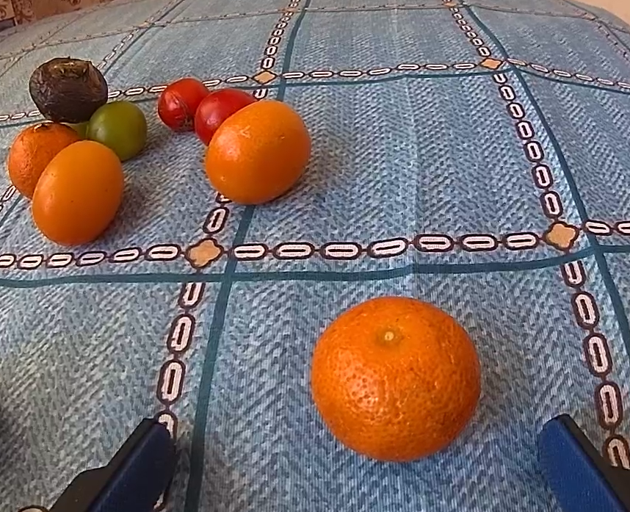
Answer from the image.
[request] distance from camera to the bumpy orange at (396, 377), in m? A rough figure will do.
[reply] around 0.09 meters
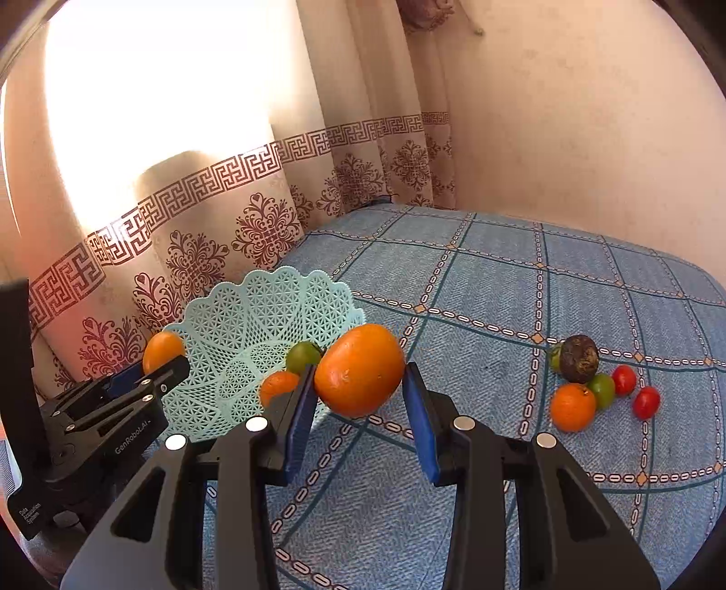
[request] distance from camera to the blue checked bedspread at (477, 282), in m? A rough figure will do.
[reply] around 0.30 meters
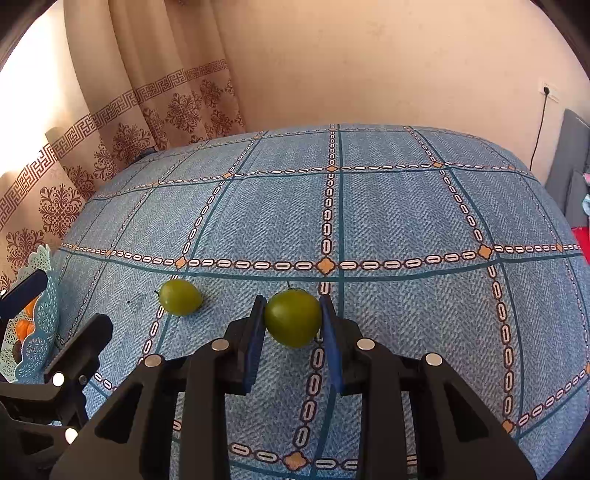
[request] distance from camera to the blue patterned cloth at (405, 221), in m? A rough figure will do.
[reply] around 0.17 meters
